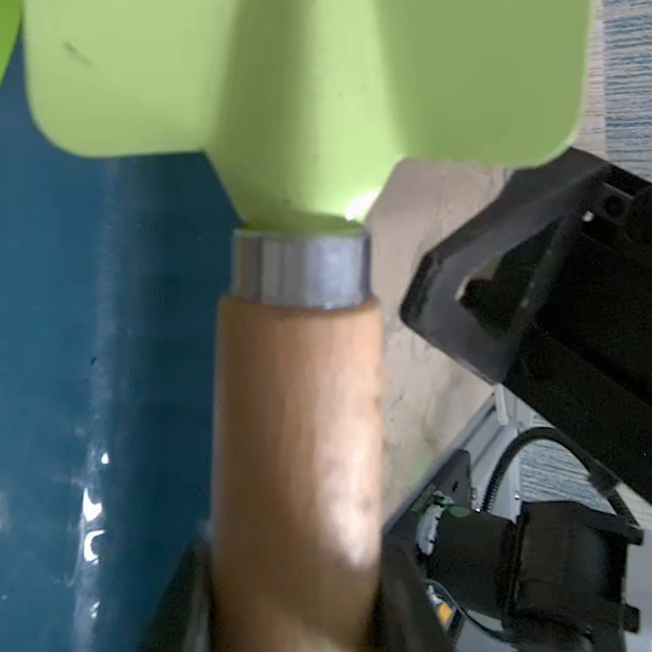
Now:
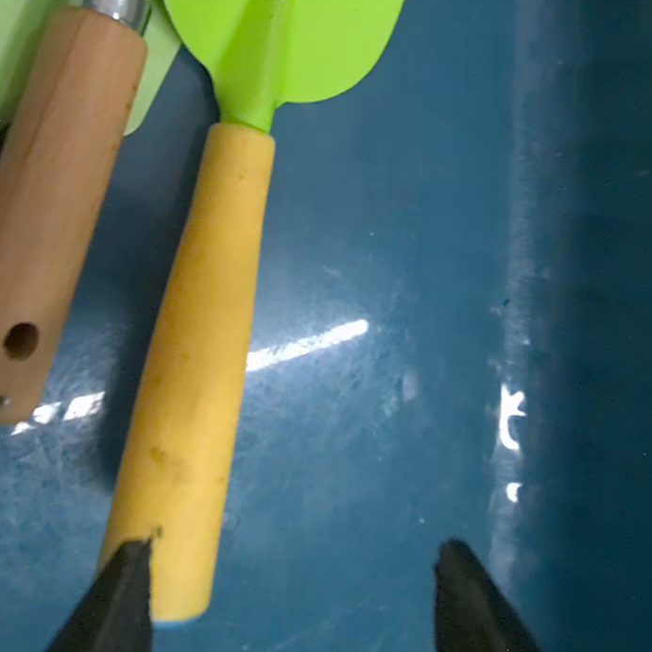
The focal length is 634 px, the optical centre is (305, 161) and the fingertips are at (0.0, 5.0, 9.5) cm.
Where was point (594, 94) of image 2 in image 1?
[165, 172]
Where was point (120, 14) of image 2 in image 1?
out of view
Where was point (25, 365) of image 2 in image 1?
out of view
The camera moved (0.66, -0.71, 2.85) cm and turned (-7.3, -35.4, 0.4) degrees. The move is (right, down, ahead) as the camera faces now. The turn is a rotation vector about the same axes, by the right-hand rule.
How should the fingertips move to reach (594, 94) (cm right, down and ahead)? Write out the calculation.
Same point in image 1: (165, 172)
Lens distortion: small, but non-square pixels can throw off triangulation
Depth by eye ≈ 19.5 cm
Right of the camera = (x - centre x) × depth / focal length = (594 - 305) × 19.5 / 634 = 8.9 cm
Down from the camera = (y - centre y) × depth / focal length = (94 - 161) × 19.5 / 634 = -2.1 cm
From the fingertips = (right, down, depth) - fingertips = (8.9, -2.1, 19.5) - (0.0, 5.0, 9.5) = (8.9, -7.1, 10.0) cm
Between the fingers? no
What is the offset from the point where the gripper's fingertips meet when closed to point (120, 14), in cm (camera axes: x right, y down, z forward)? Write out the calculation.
Same point in image 1: out of view, so can't triangulate
Depth by eye ≈ 13.6 cm
Right of the camera ≈ -3.9 cm
Down from the camera ≈ -2.9 cm
From the fingertips = (right, down, depth) - fingertips = (-3.9, -2.9, 13.6) - (0.0, 5.0, 9.5) = (-3.9, -7.9, 4.1) cm
Between the fingers? no
